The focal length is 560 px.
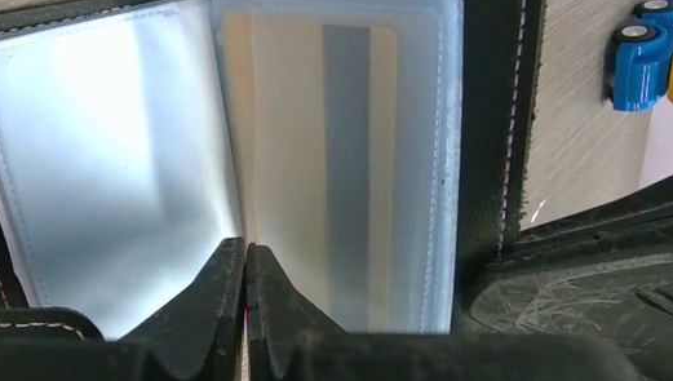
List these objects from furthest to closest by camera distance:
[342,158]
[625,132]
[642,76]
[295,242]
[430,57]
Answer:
[625,132], [642,76], [295,242], [342,158], [430,57]

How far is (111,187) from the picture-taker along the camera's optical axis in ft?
0.421

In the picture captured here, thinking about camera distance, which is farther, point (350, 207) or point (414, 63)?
point (350, 207)

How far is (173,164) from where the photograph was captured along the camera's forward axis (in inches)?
5.60

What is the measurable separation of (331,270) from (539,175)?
27.5cm

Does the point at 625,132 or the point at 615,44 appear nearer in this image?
the point at 615,44

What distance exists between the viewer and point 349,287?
14.3 centimetres

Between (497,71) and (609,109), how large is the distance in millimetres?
410

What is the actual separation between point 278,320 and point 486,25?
6.6 cm

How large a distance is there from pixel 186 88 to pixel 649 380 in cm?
12.9

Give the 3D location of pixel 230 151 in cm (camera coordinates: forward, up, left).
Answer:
(15.7, 1.1, 3.1)

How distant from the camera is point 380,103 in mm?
117

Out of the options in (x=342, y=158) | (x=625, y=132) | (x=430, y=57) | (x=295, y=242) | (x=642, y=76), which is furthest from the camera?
(x=625, y=132)

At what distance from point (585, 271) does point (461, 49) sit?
55mm

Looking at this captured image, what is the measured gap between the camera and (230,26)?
0.139 metres

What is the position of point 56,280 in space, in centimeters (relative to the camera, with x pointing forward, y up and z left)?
(12.2, -2.1, 6.5)

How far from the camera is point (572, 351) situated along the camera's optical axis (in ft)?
0.121

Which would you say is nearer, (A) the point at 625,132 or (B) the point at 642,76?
(B) the point at 642,76

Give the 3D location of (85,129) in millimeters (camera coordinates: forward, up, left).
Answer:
(120, 14, 57)

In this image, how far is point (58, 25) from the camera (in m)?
0.112

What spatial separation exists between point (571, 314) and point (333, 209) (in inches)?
2.25

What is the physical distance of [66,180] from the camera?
0.390 feet

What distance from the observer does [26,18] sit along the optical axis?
0.108 m
